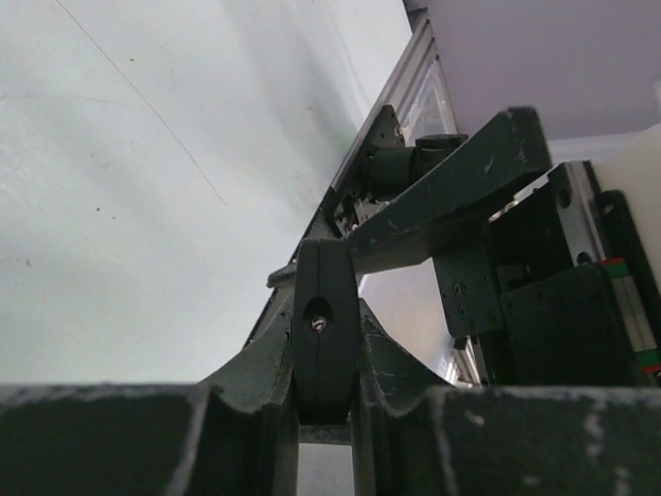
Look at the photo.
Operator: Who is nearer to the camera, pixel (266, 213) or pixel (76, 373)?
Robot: pixel (76, 373)
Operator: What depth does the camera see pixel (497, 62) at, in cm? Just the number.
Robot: 68.7
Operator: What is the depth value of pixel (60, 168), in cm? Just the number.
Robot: 25.1
